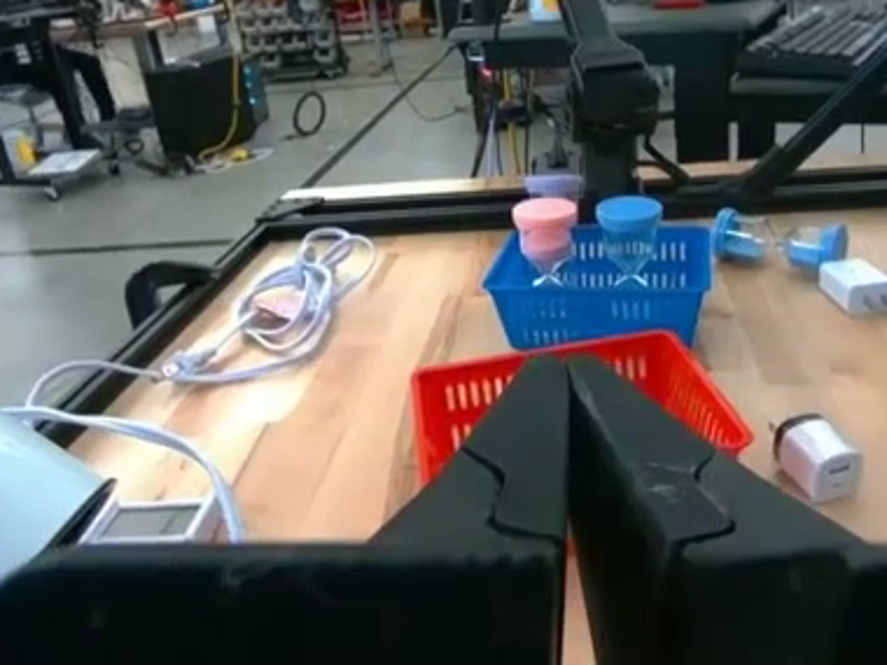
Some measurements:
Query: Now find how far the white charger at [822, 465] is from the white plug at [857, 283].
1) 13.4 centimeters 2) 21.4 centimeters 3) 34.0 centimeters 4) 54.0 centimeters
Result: 2
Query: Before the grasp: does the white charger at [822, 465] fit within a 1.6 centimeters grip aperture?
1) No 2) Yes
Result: 1
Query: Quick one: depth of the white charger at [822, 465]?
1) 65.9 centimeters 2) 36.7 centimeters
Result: 2
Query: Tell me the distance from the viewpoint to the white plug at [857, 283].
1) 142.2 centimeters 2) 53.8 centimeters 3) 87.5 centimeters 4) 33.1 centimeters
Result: 2
